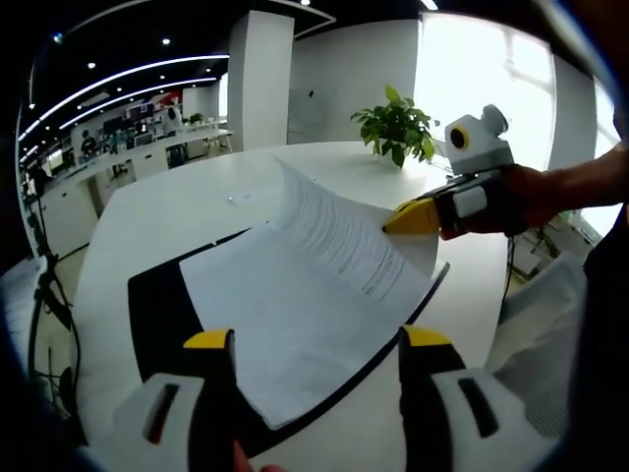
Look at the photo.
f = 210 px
**Question:** What depth would a depth sensor at the camera report for the spot at (341, 345)? Use centimetres. Round it.
**Answer:** roughly 20 cm

**Question:** What's the length of the vector from the spot at (383, 63) to the spot at (357, 128)? Use centimetres. Round it.
**Answer:** roughly 105 cm

**Question:** What's the camera depth reading for the spot at (353, 154)? Use centimetres. Round it.
**Answer:** roughly 102 cm

**Question:** Find the distance between the spot at (236, 289) and the camera. Use centimetres. Round it.
**Answer:** roughly 26 cm

**Question:** how far between the spot at (353, 154) and the spot at (236, 289)
Use centimetres. Round it.
**Answer:** roughly 96 cm

**Question:** distance from camera to the spot at (357, 128)? Use centimetres. Round it.
**Answer:** roughly 257 cm

**Question:** Which is nearer to us in this shot, the spot at (318, 114) or the spot at (236, 334)?
**Answer:** the spot at (236, 334)

**Question:** The spot at (236, 334) from the spot at (341, 345), distance? Use centimetres. Round it.
**Answer:** roughly 12 cm

